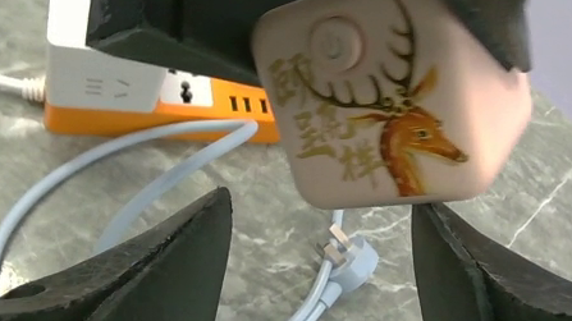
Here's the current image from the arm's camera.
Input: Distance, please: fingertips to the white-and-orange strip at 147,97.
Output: Roughly 18.2cm.
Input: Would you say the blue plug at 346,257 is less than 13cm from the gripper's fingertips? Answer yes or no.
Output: No.
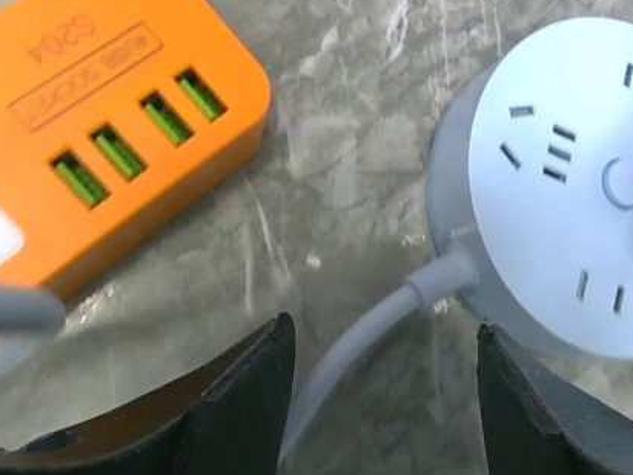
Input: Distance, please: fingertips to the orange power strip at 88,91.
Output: Roughly 8.5cm.
